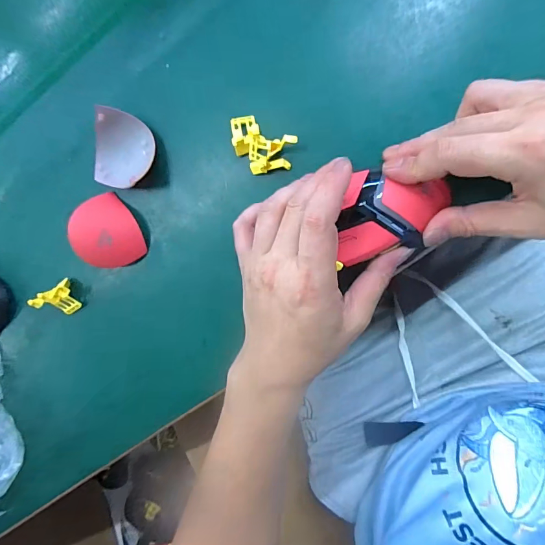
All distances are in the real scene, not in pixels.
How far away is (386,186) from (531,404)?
21.5 cm

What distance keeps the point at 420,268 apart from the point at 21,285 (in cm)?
43.6

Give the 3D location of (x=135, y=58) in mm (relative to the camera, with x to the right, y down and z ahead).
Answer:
(-112, -177, 309)

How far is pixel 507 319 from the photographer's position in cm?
38.9

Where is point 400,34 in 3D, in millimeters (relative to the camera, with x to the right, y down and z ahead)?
(109, -201, 303)

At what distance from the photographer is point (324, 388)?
441 mm

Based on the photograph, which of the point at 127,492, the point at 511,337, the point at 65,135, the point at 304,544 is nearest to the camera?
the point at 65,135

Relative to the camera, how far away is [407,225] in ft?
0.820

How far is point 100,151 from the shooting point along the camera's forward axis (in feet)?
1.033

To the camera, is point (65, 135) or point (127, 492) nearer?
point (65, 135)

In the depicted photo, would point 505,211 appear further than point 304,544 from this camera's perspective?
No

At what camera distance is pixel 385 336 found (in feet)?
1.398

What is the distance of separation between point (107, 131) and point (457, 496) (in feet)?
1.321

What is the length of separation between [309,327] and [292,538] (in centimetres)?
39.6

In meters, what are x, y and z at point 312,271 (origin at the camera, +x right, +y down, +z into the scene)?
(0.025, -0.001, 0.229)

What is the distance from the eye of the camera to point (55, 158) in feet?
1.105

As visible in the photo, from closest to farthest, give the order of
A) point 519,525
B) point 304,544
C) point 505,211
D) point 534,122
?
point 534,122, point 505,211, point 519,525, point 304,544

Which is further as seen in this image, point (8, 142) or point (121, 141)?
point (8, 142)

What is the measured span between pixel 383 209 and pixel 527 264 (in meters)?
0.246

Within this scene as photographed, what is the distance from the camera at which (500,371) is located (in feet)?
1.224

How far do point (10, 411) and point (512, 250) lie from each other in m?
0.531

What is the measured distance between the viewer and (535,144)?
18.8 cm

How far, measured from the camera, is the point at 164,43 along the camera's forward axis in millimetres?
305
